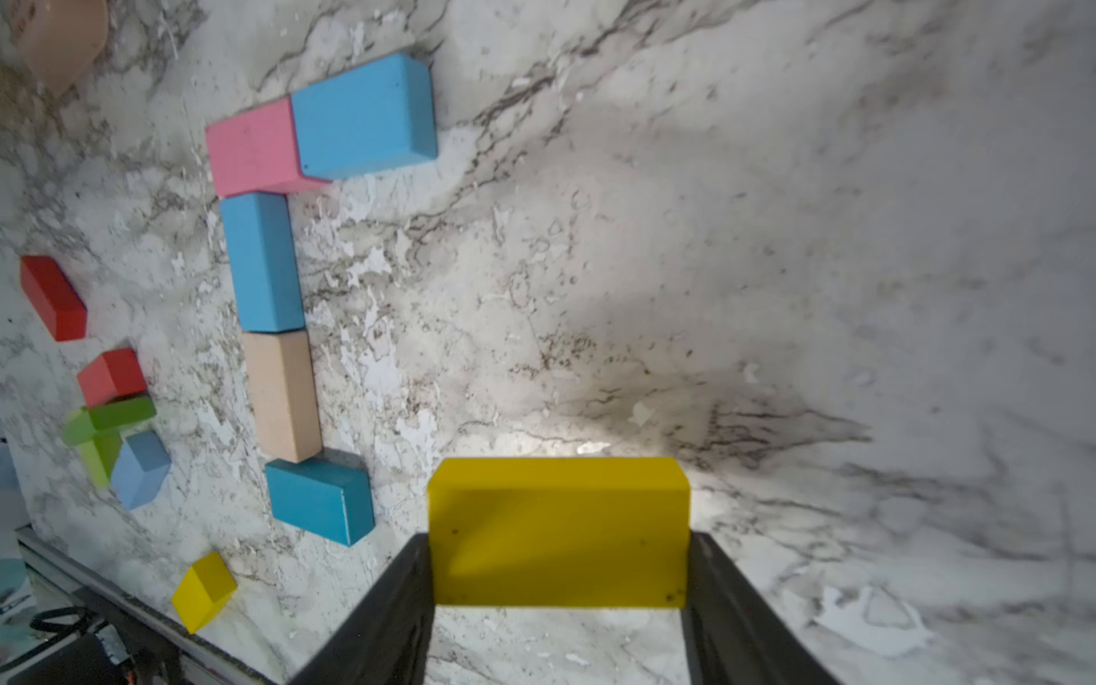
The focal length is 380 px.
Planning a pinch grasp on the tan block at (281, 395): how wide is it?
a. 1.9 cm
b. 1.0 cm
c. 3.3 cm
c.
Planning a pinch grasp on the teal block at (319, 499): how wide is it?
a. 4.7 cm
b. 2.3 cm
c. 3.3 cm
c.
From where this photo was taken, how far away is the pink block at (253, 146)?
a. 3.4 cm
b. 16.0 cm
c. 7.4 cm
b.
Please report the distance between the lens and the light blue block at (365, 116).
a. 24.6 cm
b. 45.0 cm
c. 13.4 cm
c.
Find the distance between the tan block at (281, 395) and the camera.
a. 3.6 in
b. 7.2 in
b.
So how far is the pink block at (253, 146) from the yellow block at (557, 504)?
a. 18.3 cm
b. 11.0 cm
a.
